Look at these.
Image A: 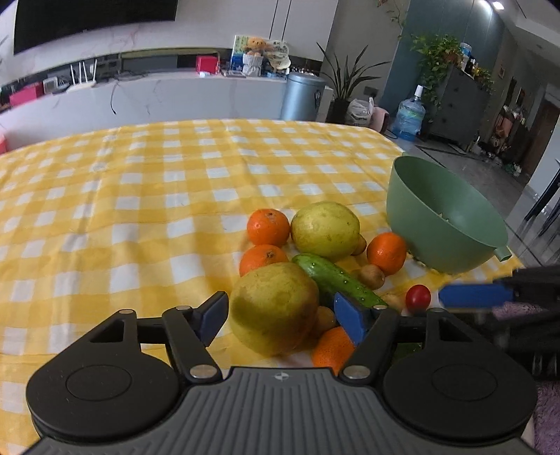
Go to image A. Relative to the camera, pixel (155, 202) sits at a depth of 0.288 m.
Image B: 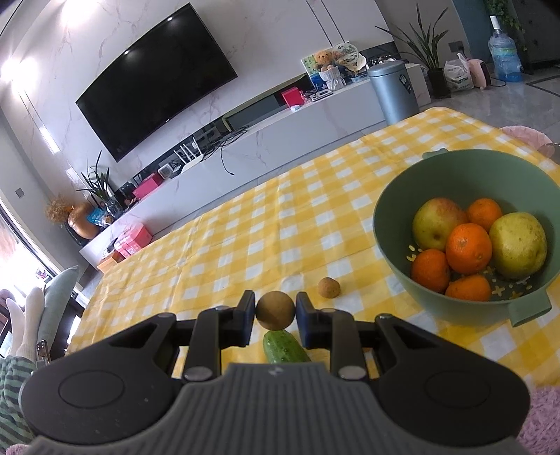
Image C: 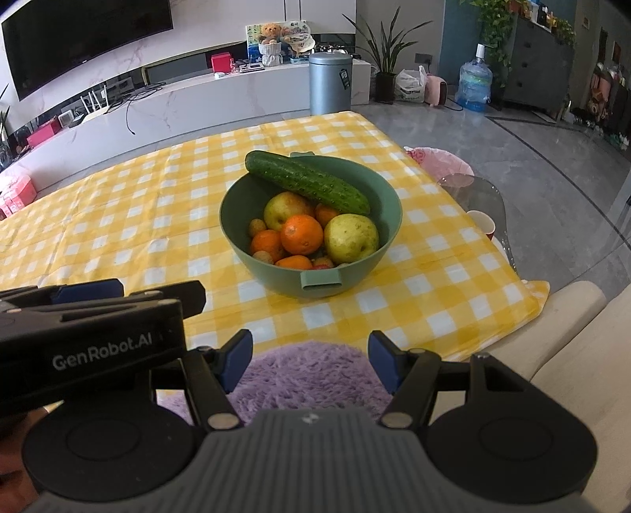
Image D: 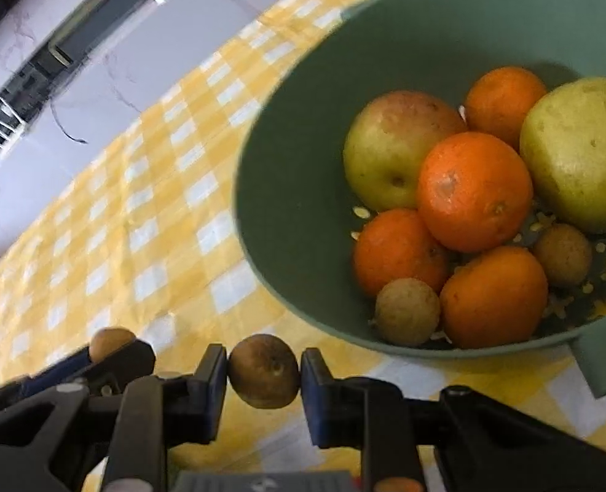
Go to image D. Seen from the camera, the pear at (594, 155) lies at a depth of 0.133 m.
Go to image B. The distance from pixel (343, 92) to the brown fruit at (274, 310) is 1.678 m.
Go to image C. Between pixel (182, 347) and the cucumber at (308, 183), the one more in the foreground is pixel (182, 347).
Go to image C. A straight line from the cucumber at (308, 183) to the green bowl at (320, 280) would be 0.142 m long.
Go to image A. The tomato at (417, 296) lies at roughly 0.230 m from the camera.
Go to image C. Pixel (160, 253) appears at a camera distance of 0.380 m.
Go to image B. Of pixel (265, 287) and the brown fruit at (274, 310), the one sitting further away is pixel (265, 287).
